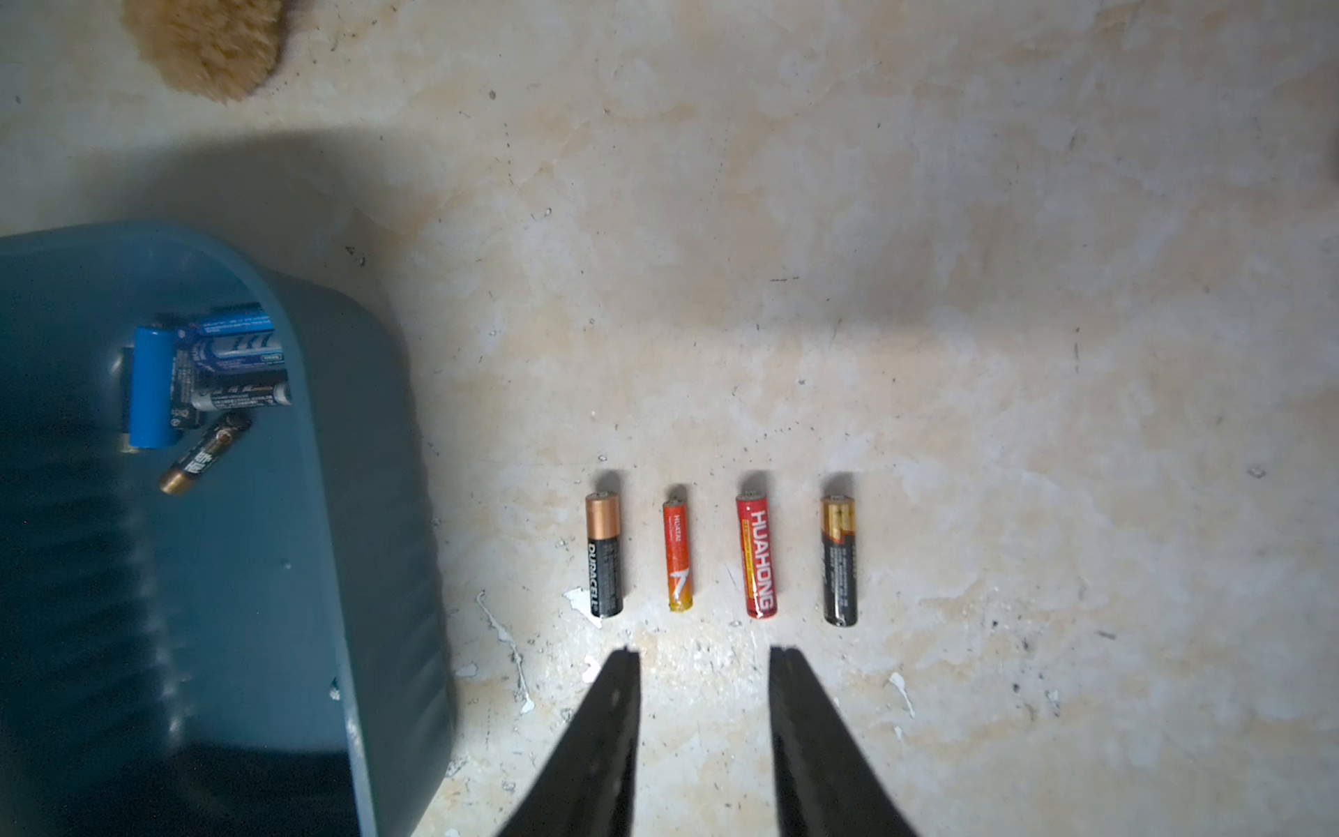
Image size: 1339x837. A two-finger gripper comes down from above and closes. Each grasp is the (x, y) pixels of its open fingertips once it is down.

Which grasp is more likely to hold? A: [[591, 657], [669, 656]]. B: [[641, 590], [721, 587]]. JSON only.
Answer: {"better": "B", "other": "misses"}

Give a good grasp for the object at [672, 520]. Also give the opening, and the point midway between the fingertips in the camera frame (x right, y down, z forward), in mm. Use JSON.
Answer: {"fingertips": [[641, 554], [715, 550]], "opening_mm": 32, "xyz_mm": [-1, 57, 205]}

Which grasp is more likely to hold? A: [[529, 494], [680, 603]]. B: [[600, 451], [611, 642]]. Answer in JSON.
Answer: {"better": "B", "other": "blocked"}

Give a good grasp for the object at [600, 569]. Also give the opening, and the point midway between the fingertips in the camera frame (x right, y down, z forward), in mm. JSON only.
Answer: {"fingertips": [[569, 550], [646, 546]], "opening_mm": 34, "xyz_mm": [-32, 56, 205]}

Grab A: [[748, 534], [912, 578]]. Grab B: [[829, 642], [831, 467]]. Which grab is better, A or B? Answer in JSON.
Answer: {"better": "B", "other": "blocked"}

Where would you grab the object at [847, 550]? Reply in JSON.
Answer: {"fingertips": [[792, 556], [875, 556]]}

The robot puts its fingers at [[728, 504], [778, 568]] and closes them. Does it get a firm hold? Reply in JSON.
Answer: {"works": false, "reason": "finger_hits_object"}

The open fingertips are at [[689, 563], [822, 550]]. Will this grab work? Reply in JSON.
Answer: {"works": false, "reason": "blocked"}

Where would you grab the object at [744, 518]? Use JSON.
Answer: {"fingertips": [[715, 555], [794, 545]]}

